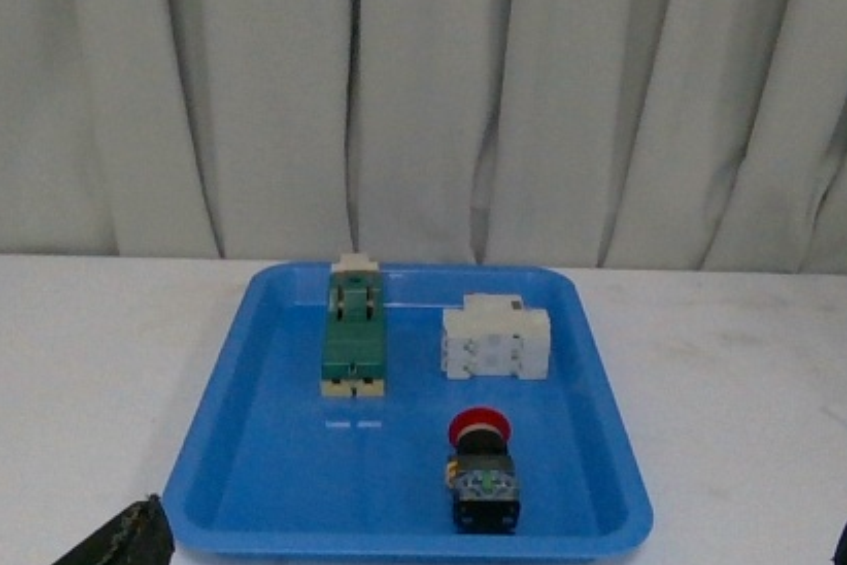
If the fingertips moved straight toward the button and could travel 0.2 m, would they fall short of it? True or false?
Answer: true
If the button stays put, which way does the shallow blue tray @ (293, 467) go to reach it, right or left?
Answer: right
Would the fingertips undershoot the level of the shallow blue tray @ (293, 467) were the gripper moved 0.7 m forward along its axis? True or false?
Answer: false
